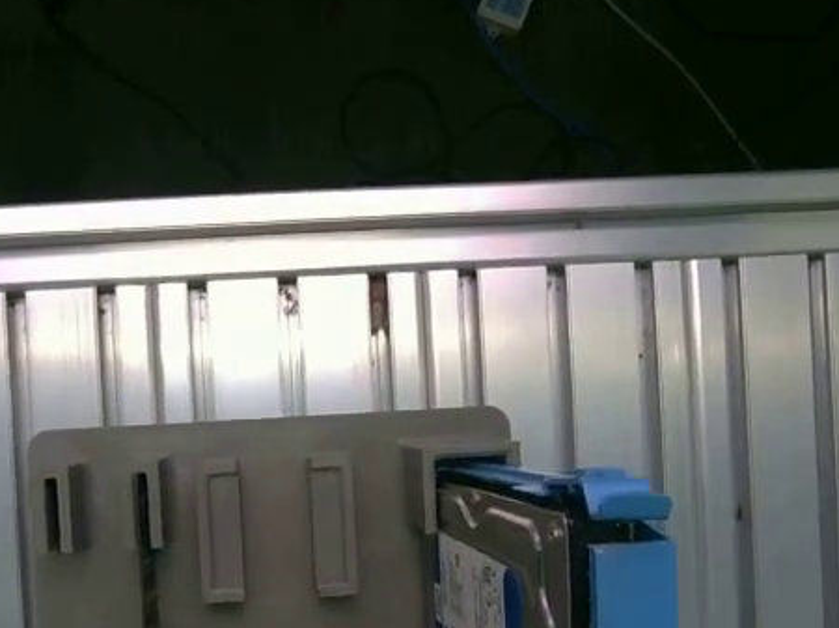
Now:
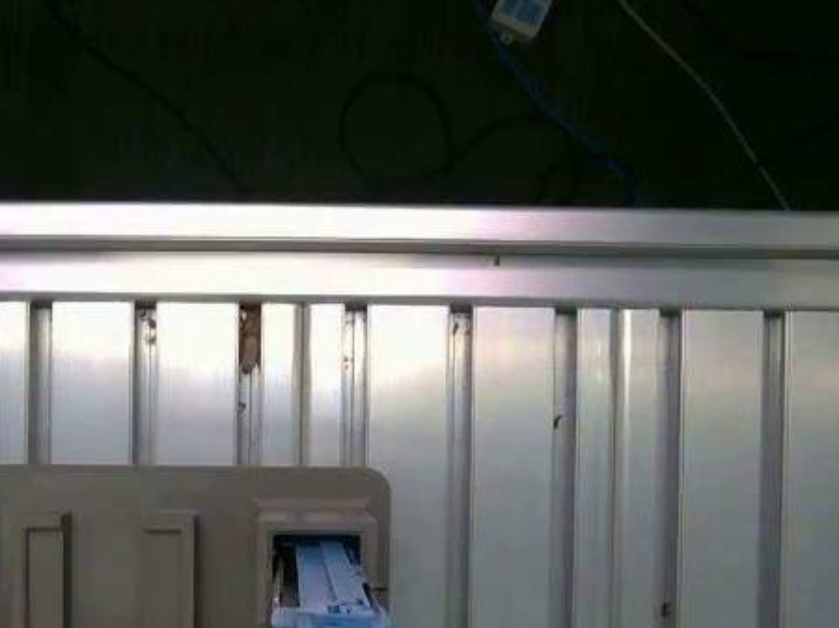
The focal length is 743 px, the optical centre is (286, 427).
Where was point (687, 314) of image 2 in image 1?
[743, 261]
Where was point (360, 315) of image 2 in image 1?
[469, 279]
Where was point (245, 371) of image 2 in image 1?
[373, 333]
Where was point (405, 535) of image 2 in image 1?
[521, 463]
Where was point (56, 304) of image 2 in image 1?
[211, 284]
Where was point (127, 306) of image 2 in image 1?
[272, 282]
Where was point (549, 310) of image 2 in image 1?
[629, 264]
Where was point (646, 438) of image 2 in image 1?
[716, 368]
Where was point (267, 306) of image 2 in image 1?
[392, 275]
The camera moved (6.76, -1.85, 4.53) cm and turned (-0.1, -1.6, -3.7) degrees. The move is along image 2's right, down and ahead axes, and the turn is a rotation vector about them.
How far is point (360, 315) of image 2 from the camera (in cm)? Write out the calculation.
Same point in image 1: (469, 279)
Lens distortion: small
Corrected for the turn = (469, 279) rotated by (0.1, 1.6, 3.7) degrees = (501, 289)
Parallax in x = 501 − 360 = 141 px
Pixels from centre = 501 − 286 = 215 px
Depth = (focal length × move right − pixels from centre × move ahead) ÷ parallax = (743 × 6.76 − 215 × 4.53) ÷ 141 = (5022.68 − 973.95) ÷ 141 = 4048.73 ÷ 141 = 28.7 cm
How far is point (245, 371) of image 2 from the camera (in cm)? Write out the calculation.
Same point in image 1: (373, 333)
Lens distortion: small
Corrected for the turn = (373, 333) rotated by (0.1, 1.6, 3.7) degrees = (400, 338)
Parallax in x = 400 − 245 = 155 px
Pixels from centre = 400 − 286 = 114 px
Depth = (focal length × move right − pixels from centre × move ahead) ÷ parallax = (743 × 6.76 − 114 × 4.53) ÷ 155 = (5022.68 − 516.42) ÷ 155 = 4506.26 ÷ 155 = 29.1 cm
